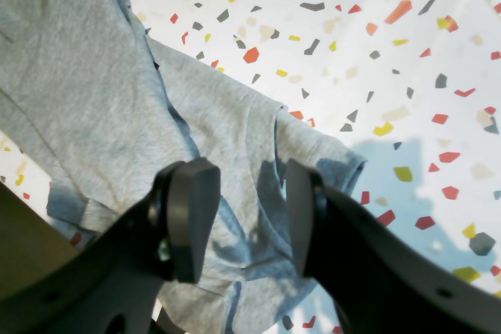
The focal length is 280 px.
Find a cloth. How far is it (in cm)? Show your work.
Location: (110, 116)
Endpoints: (61, 219), (195, 60)
Size in pixels = sqrt((195 - 61)**2 + (219 - 60)**2) = 208 px
True size ~ 17.7 cm
Depth = focal length * true size / size in pixels = 280 * 17.7 / 208 = 23.8 cm
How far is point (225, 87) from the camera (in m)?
0.219
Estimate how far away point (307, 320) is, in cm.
20.0
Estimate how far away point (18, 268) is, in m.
1.336
